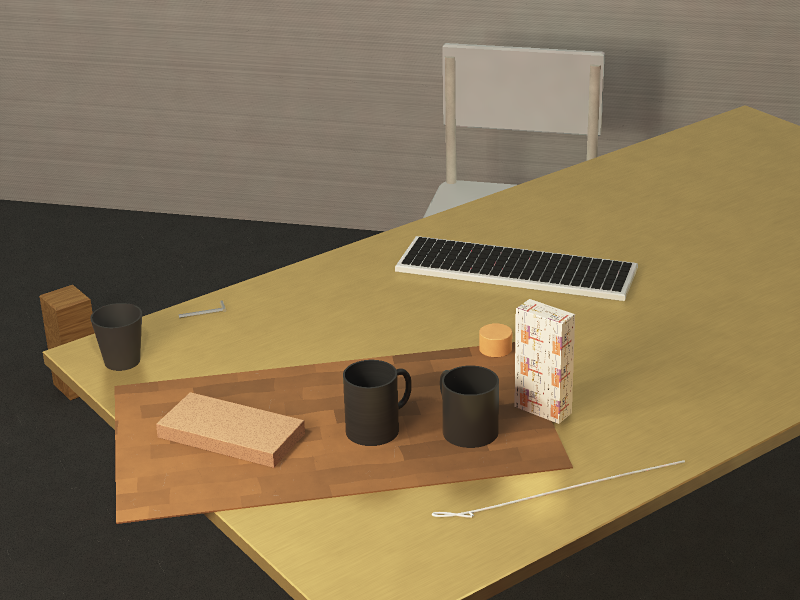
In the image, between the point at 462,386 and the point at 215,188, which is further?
the point at 215,188

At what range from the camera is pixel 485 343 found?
257.8 cm

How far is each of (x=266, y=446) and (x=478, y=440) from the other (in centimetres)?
32.4

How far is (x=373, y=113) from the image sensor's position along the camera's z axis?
475.2 cm

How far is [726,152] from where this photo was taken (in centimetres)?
331.3

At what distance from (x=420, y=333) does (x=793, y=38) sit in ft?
7.033

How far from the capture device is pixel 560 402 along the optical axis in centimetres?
238.4

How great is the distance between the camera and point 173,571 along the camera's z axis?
3459 millimetres

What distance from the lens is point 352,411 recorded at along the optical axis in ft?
7.690

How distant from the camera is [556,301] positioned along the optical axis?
9.032ft

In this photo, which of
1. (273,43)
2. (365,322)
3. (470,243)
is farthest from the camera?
(273,43)

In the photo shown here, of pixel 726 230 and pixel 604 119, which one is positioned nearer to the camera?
pixel 726 230

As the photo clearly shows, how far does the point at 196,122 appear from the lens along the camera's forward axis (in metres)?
4.913

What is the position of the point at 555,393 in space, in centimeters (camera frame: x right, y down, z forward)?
(24.2, 14.6, 238.0)

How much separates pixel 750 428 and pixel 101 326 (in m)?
1.064

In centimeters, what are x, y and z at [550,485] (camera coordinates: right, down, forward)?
(22.3, 27.5, 226.5)

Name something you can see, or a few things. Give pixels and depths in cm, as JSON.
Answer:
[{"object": "keyboard", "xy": [518, 268], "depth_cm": 283.2}]

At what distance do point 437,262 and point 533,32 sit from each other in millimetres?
1822
